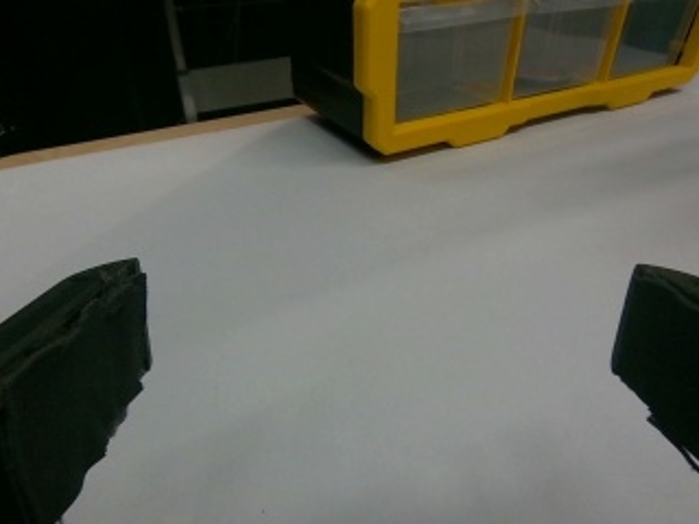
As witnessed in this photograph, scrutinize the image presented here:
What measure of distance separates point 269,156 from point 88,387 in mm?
329

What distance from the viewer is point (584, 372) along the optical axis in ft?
0.633

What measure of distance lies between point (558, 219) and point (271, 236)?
0.174m

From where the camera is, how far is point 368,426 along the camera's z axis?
172 mm

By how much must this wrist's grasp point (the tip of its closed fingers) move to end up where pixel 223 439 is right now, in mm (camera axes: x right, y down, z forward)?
(-52, 61, 56)

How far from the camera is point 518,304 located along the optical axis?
22.7cm

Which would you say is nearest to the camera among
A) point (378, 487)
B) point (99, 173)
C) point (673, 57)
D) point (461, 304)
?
point (378, 487)

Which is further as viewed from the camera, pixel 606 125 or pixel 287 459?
pixel 606 125

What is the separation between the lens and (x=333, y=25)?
1.145 feet

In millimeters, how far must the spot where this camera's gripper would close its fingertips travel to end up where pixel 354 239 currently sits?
166

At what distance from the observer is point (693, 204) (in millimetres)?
307

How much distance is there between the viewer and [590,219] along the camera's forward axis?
293 millimetres

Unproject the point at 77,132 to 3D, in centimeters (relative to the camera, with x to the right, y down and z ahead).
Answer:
(-87.3, -41.7, 149.0)

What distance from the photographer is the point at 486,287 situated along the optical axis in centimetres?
23.9

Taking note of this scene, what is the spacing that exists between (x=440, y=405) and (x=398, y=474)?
0.111 feet

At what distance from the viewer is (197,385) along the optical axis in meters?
0.188

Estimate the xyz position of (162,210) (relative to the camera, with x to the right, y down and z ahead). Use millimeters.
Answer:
(-122, -34, 307)

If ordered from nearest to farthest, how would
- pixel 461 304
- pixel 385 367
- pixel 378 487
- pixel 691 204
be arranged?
pixel 378 487 → pixel 385 367 → pixel 461 304 → pixel 691 204

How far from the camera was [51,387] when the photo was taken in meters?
0.060

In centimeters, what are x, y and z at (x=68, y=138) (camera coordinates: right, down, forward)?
(-89.9, -39.5, 148.4)

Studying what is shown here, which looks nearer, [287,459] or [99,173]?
[287,459]

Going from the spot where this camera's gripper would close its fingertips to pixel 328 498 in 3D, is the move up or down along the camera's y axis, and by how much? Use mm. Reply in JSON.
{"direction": "down", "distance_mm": 74}

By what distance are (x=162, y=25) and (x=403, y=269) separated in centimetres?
156.9

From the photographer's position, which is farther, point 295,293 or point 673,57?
point 673,57

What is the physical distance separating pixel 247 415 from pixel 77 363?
12.0cm

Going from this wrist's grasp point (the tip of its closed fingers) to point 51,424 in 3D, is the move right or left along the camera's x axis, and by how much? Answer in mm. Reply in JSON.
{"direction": "left", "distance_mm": 45}

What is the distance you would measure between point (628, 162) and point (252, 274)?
0.966ft
